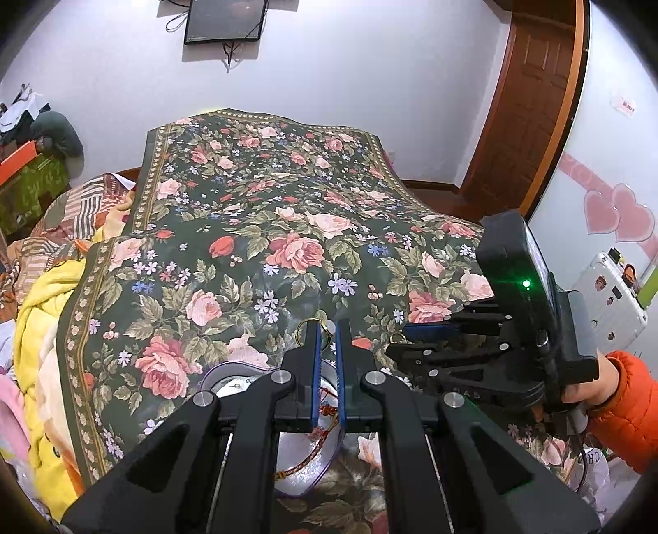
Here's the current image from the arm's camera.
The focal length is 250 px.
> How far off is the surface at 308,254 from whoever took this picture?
259 mm
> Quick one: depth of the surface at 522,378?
103 mm
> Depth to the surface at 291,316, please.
222 mm
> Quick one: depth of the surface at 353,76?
1223 mm
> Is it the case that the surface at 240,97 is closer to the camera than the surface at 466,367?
no
